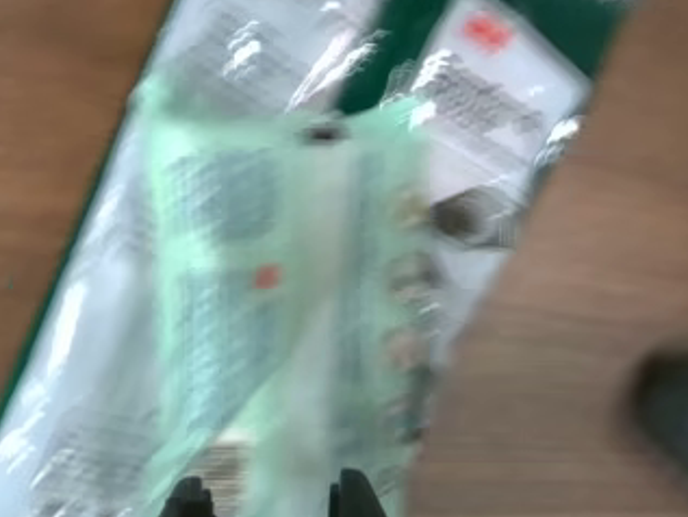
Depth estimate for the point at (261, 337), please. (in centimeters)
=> 17.2
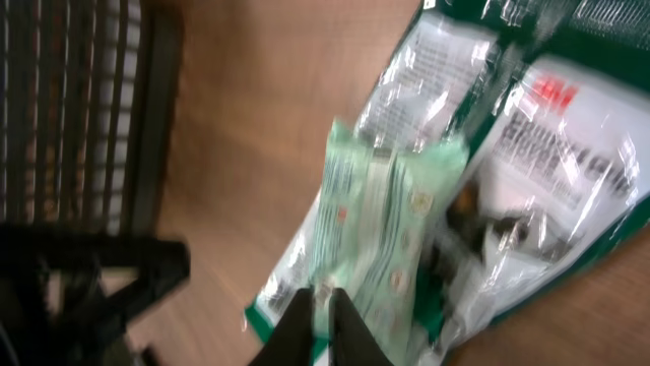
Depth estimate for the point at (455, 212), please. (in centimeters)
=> 16.1
